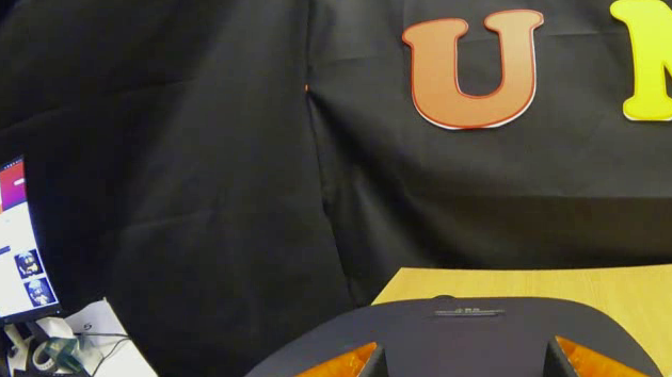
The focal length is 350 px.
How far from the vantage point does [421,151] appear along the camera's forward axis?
2.268 feet

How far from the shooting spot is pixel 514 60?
561mm

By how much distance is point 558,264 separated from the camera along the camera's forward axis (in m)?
0.586

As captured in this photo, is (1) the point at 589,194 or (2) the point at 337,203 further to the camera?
(2) the point at 337,203

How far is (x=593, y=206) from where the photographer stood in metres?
0.499

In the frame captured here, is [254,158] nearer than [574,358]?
No

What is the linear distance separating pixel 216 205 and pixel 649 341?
2.969 ft

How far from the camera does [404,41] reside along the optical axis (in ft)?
2.289

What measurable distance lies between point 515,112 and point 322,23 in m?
0.570

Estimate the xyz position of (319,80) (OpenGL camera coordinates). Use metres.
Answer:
(-0.059, 0.303, -0.820)

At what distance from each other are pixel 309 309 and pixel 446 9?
3.024 ft

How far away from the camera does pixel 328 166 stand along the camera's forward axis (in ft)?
2.852

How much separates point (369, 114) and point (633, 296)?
2.264 ft

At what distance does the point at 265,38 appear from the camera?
79.6 centimetres

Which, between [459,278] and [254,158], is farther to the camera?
[254,158]

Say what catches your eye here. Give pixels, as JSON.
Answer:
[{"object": "dark rice cooker lid", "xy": [494, 322]}, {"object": "monitor", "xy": [3, 242]}]

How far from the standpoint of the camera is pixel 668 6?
30.8cm

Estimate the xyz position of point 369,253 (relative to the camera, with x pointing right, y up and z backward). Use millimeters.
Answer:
(81, -188, -849)
